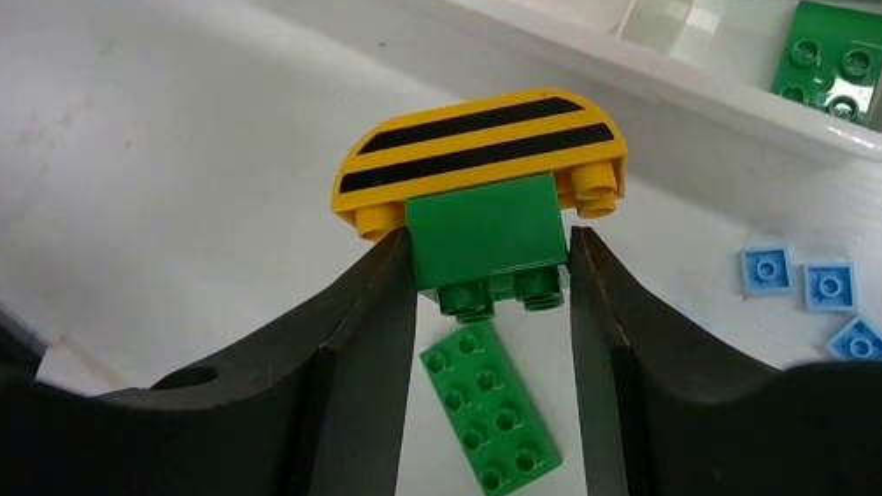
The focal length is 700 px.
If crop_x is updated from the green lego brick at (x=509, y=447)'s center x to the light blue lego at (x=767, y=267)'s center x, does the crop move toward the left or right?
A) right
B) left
A
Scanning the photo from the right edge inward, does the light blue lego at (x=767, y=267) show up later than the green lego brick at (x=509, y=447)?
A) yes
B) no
B
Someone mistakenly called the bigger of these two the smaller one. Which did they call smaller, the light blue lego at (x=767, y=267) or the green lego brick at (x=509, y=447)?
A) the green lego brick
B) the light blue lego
A
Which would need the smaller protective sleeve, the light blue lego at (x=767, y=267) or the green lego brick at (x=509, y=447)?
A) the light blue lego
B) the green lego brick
A
